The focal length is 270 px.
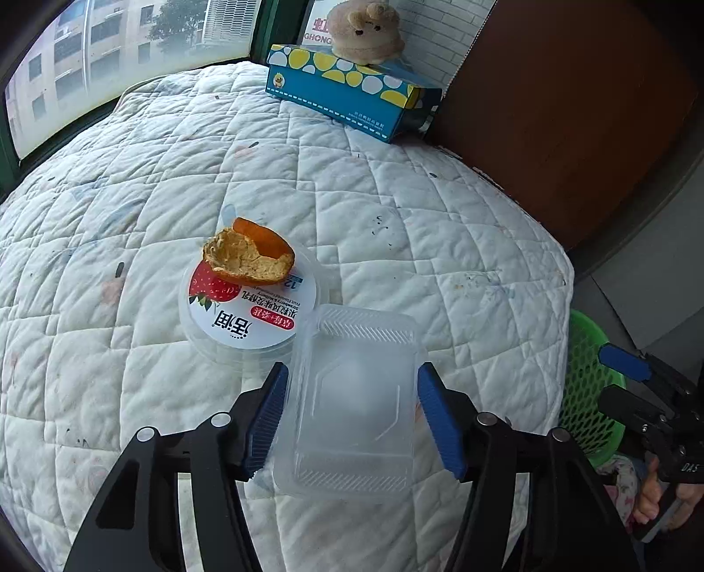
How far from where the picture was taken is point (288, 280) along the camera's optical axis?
0.149m

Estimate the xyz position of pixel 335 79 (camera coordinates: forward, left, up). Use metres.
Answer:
(0.248, 0.020, 0.267)

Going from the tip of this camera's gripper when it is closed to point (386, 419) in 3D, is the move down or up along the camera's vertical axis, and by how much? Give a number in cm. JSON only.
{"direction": "down", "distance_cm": 2.1}

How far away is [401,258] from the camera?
203 mm

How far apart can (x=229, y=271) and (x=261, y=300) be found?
0.024 meters

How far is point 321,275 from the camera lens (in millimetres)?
177

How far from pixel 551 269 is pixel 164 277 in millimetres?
389

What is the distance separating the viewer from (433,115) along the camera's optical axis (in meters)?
0.319

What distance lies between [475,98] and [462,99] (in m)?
0.019

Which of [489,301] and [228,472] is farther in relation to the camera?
[489,301]

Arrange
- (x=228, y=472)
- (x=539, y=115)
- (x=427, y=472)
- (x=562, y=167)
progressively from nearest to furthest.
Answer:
(x=228, y=472) < (x=427, y=472) < (x=539, y=115) < (x=562, y=167)

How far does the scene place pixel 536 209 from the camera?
32.2 centimetres

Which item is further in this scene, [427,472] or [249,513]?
[427,472]

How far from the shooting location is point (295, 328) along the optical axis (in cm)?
13.6

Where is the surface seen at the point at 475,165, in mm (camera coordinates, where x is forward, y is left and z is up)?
(337, -185, 199)

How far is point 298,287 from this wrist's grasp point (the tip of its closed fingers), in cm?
5.4

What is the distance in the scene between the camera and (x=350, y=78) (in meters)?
0.241

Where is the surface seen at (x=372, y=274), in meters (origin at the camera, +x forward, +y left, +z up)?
(0.188, -0.015, 0.017)

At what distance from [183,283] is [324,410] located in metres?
0.105

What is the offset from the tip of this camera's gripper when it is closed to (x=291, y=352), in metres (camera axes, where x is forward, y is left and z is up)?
(0.008, 0.032, 0.007)

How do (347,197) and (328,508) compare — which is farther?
(347,197)

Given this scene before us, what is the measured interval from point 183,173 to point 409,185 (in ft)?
0.736

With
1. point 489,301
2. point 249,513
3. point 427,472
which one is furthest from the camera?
point 489,301

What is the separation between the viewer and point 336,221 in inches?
8.06

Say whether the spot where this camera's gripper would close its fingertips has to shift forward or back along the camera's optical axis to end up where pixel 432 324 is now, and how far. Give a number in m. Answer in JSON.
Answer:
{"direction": "forward", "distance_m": 0.050}

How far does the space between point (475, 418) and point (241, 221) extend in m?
0.141

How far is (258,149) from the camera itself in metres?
0.230
